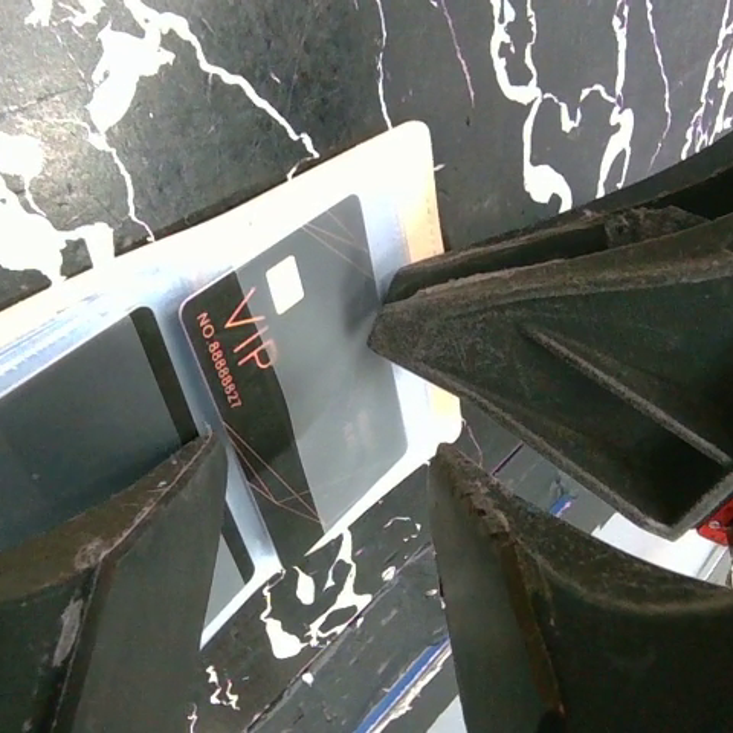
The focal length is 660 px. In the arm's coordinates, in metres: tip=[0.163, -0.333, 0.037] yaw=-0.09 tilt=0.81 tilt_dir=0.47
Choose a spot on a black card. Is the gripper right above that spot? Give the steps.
Black card: at (281, 316)
Going straight down, the gripper lands at: (279, 425)
Gap right in the image ~ 0.003 m
Gap up in the image ~ 0.026 m
Image right, in the arm's axes = (cos(yaw), sin(yaw)) = (cos(-0.09), sin(-0.09)) = (0.996, -0.090)
Image up, in the arm's axes = (-sin(yaw), cos(yaw)) = (0.090, 0.996)
Move = gap right * image right + gap up * image up = 0.003 * (0.996, -0.090) + 0.026 * (0.090, 0.996) = (0.005, 0.026) m
Goal = tip + move = (0.163, -0.333) + (0.005, 0.026) = (0.168, -0.307) m
Distance to move = sqrt(0.005**2 + 0.026**2) = 0.026 m
Lined up (within 0.02 m)? 0.026 >= 0.02, so no
